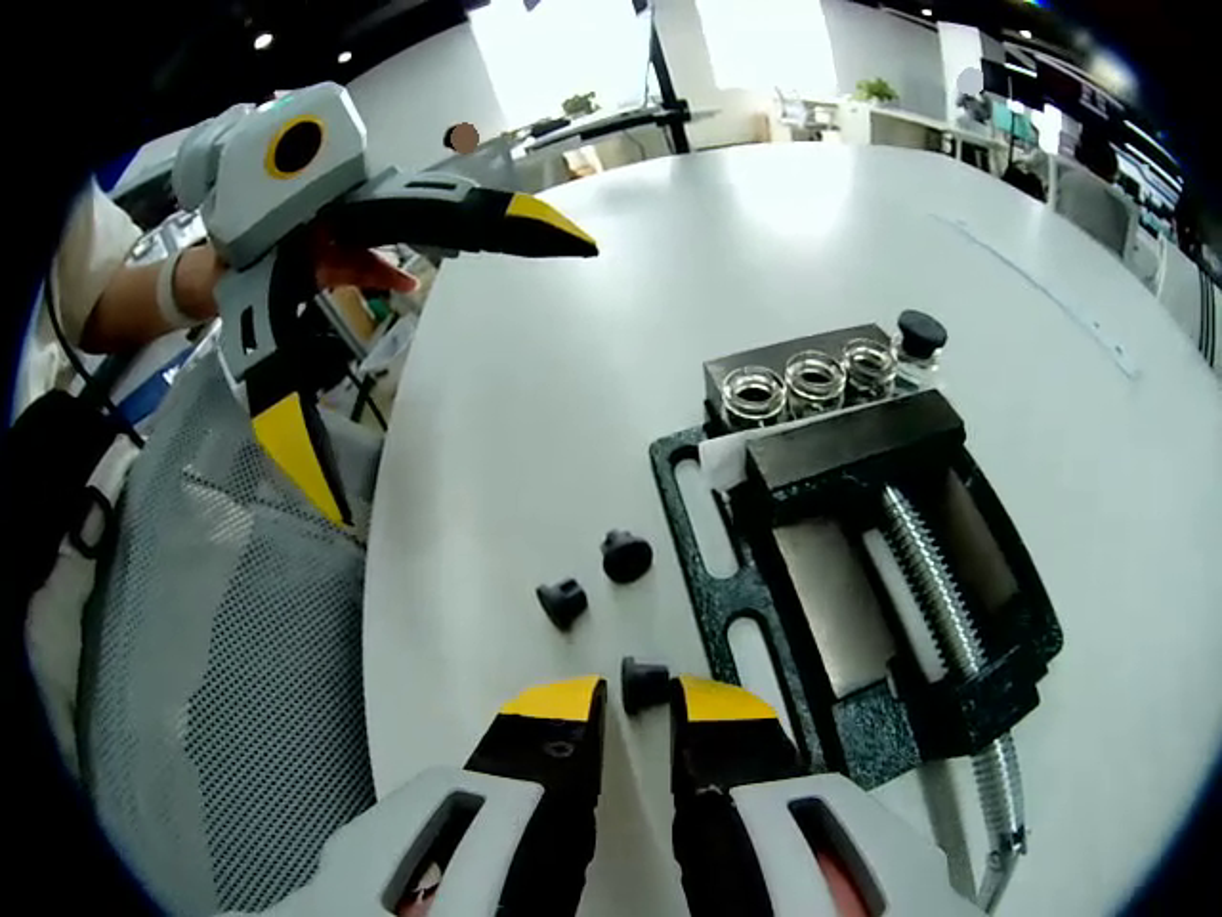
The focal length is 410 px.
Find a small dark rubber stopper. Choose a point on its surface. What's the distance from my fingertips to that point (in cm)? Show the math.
Where the fingertips would meet: pixel (642, 670), depth ~ 12.5 cm
Small dark rubber stopper: pixel (625, 553), depth ~ 14.4 cm
Ahead = object depth - fingertip depth = 14.4 - 12.5 = 1.9 cm
Right of the fingertips ~ -0.6 cm
Down from the fingertips ~ -3.7 cm
Straight-line distance = sqrt(ahead**2 + right**2 + down**2) = sqrt(1.9**2 + (-0.6)**2 + (-3.7)**2) = 4.2 cm
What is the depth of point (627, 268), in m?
0.299
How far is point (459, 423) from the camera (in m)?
0.233
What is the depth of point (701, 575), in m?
0.142
